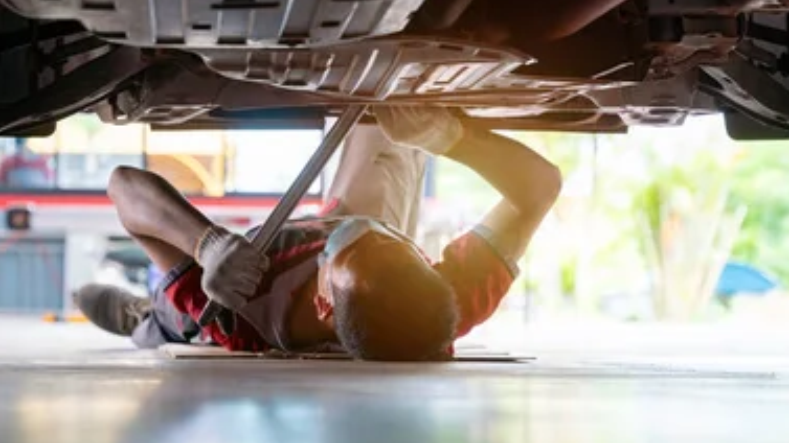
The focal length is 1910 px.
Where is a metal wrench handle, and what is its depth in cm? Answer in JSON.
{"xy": [289, 203], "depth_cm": 315.2}
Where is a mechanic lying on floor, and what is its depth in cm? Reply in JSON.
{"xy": [335, 253], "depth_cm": 317.1}
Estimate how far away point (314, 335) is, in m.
3.373
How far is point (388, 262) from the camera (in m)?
3.118
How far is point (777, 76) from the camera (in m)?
3.016
